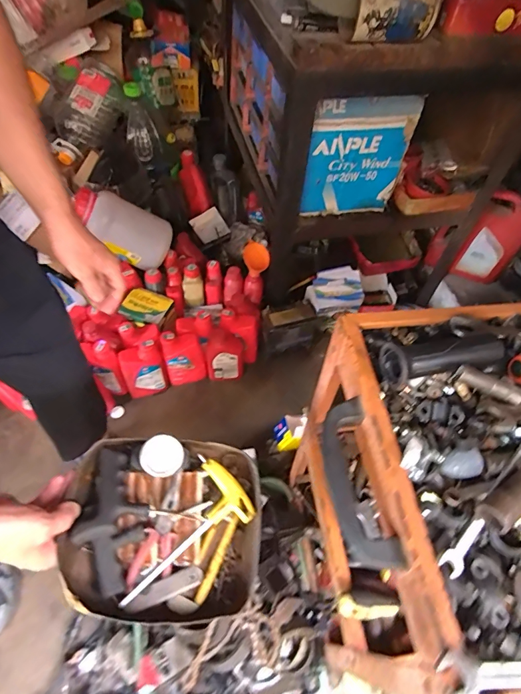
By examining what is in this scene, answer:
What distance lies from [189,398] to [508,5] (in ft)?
3.98

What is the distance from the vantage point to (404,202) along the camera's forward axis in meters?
1.11

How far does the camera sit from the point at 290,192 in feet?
3.11

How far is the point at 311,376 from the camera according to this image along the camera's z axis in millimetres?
1366

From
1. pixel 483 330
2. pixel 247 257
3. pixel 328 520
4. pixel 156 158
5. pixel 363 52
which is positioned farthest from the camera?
pixel 156 158

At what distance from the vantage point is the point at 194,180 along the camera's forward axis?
1.46 m

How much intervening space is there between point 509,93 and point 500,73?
4.6 centimetres

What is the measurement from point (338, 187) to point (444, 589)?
3.115ft

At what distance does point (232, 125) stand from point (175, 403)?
98.6cm

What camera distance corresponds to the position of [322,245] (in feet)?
5.11

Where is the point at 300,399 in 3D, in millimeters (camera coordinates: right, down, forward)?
(134, 179, 1349)

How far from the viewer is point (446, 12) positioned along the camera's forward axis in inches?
29.97

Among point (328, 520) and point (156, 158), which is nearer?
point (328, 520)

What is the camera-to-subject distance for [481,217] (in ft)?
4.05

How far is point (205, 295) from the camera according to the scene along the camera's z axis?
1.29 metres

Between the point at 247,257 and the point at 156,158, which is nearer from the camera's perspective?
the point at 247,257

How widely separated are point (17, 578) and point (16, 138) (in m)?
1.04

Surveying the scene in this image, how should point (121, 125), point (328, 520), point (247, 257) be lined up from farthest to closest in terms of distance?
point (121, 125) → point (247, 257) → point (328, 520)

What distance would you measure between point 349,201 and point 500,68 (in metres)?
0.40

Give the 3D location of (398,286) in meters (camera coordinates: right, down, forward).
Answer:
(0.492, -0.217, 1.417)

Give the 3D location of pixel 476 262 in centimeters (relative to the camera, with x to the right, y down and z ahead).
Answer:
(72.3, -28.4, 133.2)

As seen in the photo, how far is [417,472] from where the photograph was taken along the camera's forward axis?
0.35m

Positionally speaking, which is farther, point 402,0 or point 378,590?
point 402,0
